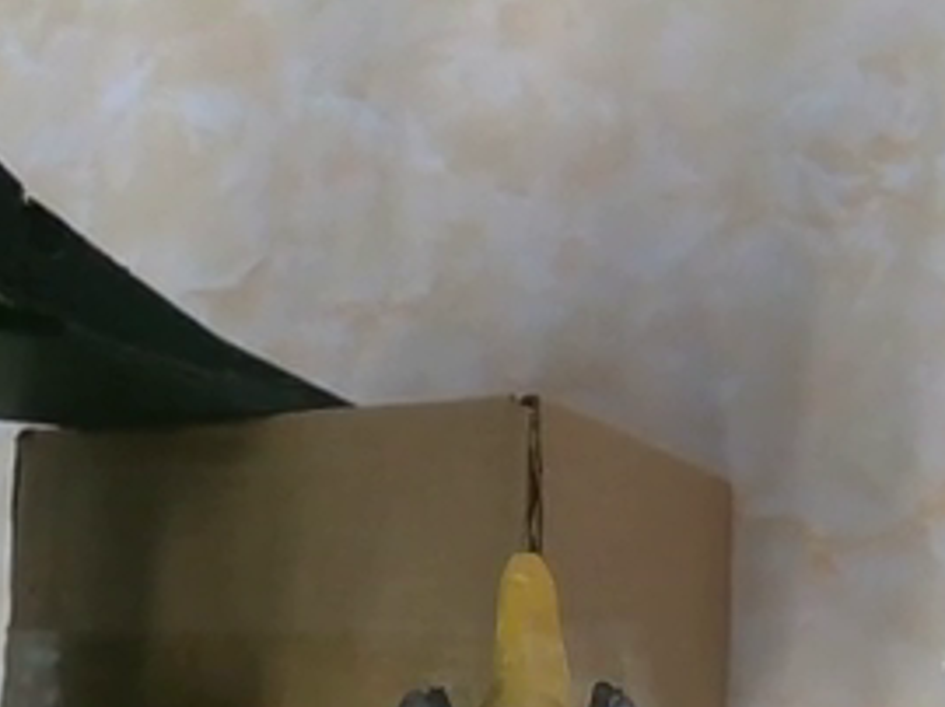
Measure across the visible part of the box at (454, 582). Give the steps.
True size ~ 14.5 cm
Opposite edges: (12, 582), (729, 582)
Size in pixels = 729 - 12 = 717 px
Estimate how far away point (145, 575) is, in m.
0.240
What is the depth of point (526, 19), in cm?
34.3
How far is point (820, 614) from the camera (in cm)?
29.8
